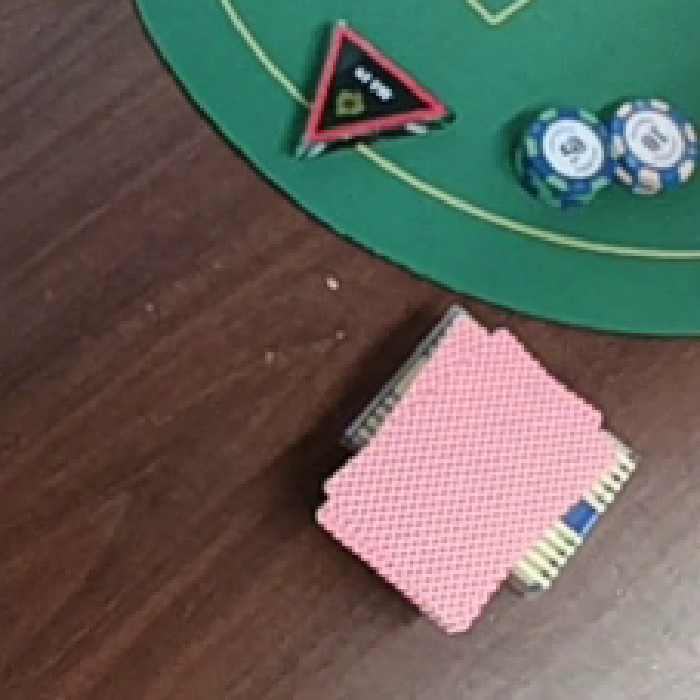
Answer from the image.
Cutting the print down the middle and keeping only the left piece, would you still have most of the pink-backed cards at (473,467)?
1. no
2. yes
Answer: 1
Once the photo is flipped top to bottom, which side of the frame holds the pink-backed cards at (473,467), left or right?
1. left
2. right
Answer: 2
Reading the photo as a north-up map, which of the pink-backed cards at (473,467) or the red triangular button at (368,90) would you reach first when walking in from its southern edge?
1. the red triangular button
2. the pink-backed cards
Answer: 2
